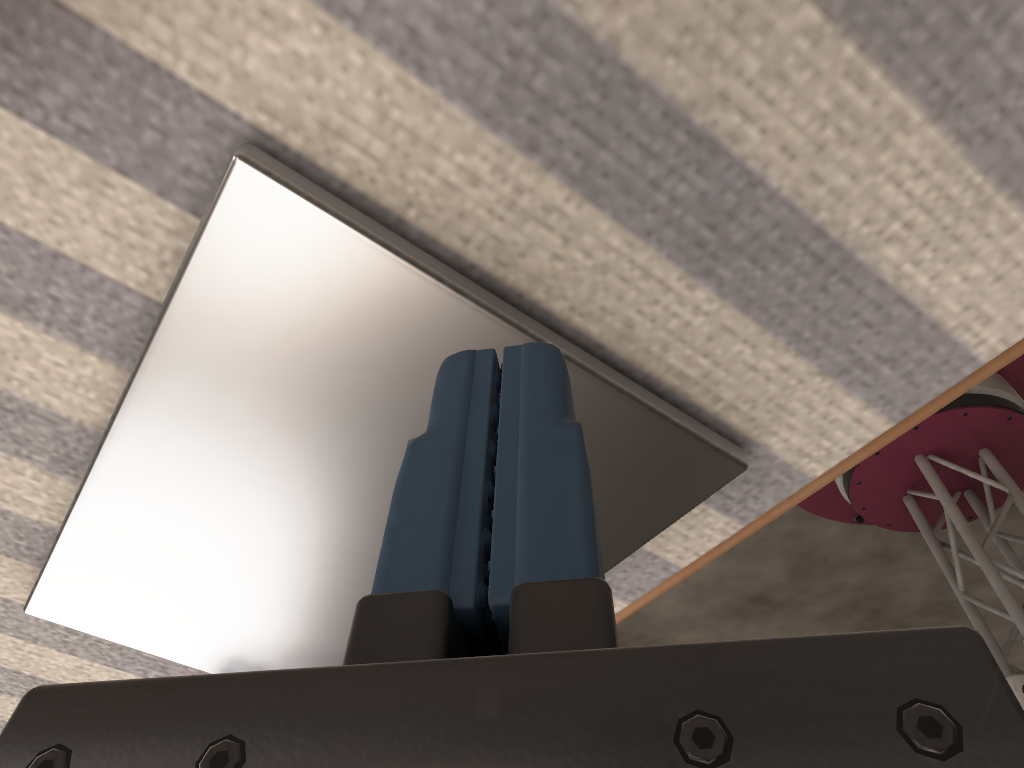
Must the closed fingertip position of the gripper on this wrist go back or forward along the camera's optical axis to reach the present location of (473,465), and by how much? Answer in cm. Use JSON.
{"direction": "back", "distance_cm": 3.4}

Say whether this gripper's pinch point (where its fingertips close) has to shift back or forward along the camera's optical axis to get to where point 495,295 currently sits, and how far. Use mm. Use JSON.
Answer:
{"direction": "forward", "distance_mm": 106}

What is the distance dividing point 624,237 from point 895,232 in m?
0.09

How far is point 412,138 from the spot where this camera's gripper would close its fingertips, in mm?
114

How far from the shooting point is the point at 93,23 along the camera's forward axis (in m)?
0.19

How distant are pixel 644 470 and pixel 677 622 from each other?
1.72 metres

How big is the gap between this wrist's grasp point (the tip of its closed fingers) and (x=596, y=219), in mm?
111

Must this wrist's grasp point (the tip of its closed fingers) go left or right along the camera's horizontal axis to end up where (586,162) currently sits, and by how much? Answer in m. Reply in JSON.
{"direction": "right", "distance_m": 0.022}

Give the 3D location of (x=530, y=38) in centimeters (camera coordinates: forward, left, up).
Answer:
(18.7, -0.5, 9.5)

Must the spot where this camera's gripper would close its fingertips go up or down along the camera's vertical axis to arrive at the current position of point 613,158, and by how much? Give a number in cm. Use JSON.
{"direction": "up", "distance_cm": 7.7}

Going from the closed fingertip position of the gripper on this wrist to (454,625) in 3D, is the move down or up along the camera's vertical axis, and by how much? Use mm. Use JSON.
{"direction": "down", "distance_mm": 21}

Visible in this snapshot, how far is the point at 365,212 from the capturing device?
0.722 ft

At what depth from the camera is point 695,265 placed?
23.0 centimetres

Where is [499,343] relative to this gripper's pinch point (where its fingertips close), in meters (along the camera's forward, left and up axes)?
(0.106, 0.005, 0.022)

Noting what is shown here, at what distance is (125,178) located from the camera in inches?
8.45

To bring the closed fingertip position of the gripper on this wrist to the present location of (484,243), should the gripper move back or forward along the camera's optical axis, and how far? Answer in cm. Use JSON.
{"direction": "forward", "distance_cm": 9.5}

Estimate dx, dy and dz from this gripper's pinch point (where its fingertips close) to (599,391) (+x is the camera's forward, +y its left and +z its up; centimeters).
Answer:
(11.9, -3.1, 0.5)

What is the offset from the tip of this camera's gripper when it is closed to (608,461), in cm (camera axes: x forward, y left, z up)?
(14.1, -3.8, -2.3)

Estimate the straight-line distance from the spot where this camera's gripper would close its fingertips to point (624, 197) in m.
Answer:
0.11

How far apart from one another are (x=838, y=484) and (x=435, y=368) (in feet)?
4.17
